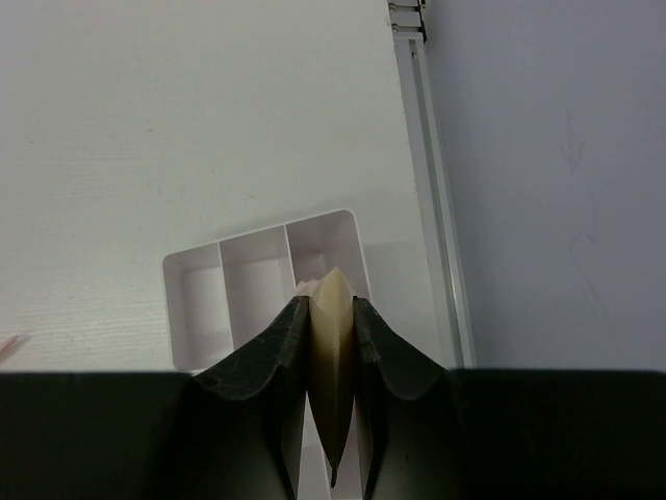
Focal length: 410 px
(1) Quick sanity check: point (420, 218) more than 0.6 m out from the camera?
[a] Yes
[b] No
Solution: [b]
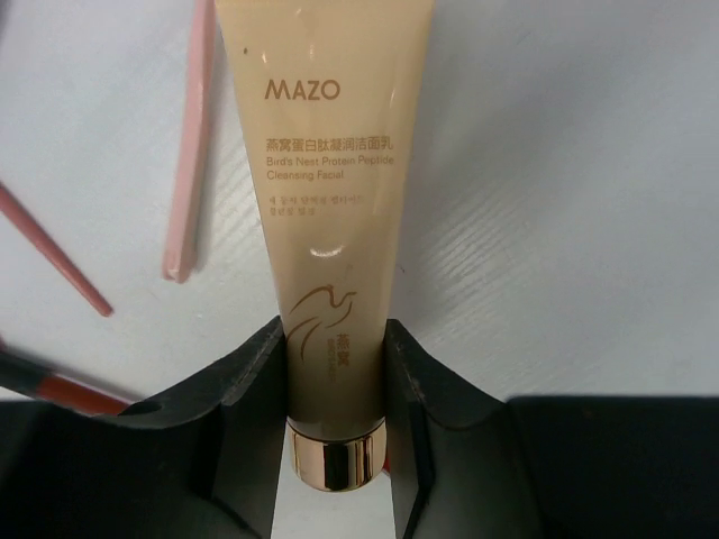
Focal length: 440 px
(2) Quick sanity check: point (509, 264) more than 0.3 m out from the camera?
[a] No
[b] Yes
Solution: [a]
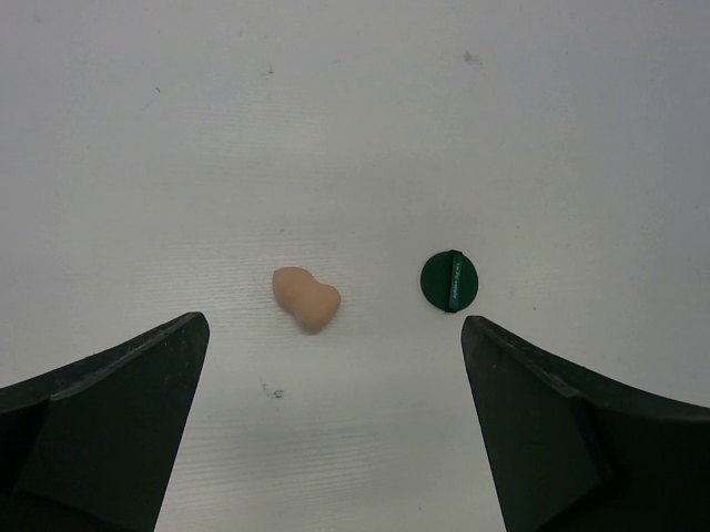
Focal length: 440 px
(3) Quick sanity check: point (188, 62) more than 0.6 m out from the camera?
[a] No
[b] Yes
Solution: [a]
